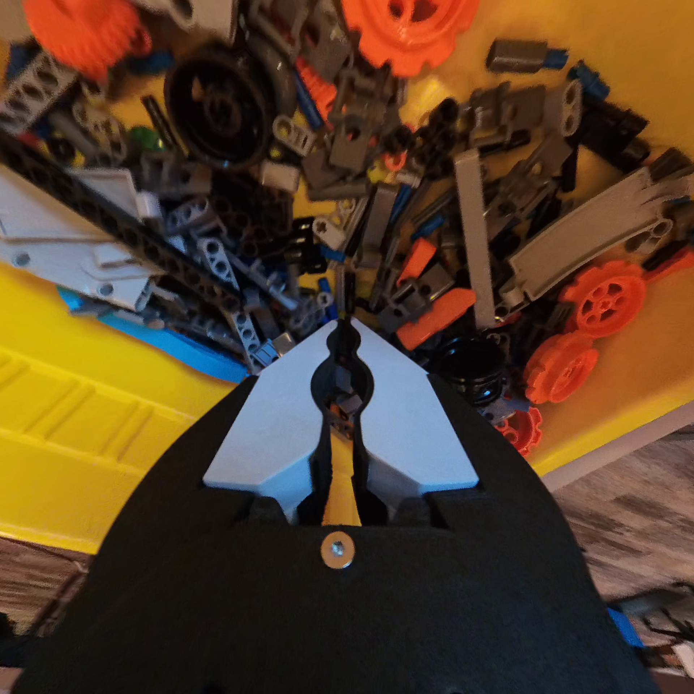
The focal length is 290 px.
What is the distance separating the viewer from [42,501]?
9.3 cm

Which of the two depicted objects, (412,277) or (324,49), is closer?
(324,49)

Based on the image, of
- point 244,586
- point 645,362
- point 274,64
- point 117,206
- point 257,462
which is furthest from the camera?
point 645,362

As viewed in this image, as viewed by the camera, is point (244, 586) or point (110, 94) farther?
point (110, 94)

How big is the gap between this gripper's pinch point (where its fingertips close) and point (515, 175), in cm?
9.1

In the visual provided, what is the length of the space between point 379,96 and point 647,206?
107 millimetres

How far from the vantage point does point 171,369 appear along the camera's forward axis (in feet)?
0.469

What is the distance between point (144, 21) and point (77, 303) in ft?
0.324

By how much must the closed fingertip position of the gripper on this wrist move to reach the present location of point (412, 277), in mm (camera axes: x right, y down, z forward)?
(29, -16, -27)

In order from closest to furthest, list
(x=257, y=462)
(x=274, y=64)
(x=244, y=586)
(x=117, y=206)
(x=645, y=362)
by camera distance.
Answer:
(x=244, y=586), (x=257, y=462), (x=274, y=64), (x=117, y=206), (x=645, y=362)

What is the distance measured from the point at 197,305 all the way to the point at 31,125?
79mm

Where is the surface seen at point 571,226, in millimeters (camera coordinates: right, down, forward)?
(90, -48, 116)

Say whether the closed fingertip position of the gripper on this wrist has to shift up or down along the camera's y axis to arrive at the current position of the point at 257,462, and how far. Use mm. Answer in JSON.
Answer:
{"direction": "down", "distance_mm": 42}

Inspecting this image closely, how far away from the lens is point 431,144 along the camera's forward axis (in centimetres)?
10.1

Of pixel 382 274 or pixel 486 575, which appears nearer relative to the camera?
pixel 486 575

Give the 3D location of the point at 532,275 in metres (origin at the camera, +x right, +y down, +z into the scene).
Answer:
(0.080, -0.031, 0.125)

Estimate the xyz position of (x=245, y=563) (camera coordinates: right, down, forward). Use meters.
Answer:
(-0.017, 0.036, 0.049)

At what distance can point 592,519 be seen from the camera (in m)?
1.724

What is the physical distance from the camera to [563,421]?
0.489 ft

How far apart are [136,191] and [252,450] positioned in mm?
105

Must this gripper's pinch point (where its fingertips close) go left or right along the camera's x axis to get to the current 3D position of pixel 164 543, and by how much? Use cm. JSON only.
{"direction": "left", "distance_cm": 3.4}

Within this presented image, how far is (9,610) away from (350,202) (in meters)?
4.854

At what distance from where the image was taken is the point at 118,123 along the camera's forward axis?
4.16 inches

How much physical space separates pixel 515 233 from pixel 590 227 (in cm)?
2.7

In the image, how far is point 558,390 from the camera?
0.467ft

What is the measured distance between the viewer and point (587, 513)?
168.2cm

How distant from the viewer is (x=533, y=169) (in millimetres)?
111
